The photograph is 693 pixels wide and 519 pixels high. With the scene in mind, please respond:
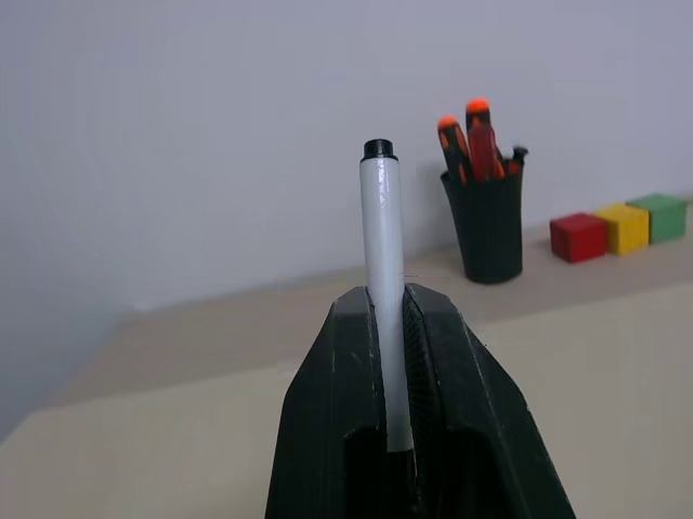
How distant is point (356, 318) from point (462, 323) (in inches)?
0.74

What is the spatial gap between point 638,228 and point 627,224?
0.60 inches

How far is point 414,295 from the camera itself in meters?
0.09

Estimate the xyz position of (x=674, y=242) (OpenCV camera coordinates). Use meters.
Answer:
(0.351, -0.020, 0.454)

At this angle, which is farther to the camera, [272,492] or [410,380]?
[410,380]

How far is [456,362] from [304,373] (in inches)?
0.95

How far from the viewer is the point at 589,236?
17.99 inches

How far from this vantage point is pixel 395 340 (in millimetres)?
89

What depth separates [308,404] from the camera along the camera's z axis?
0.208 feet

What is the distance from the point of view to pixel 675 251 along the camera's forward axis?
0.44 m

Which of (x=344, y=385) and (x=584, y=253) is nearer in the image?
(x=344, y=385)

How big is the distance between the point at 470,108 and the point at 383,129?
4.78 inches

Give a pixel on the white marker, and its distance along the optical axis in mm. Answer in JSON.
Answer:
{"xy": [384, 303], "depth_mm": 91}

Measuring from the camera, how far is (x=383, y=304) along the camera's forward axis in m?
0.09

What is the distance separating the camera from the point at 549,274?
456 mm

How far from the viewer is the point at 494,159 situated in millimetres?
418

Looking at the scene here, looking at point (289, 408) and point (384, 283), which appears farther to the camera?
point (384, 283)

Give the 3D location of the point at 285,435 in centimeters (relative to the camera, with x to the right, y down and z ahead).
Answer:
(-0.9, 2.5, 6.1)
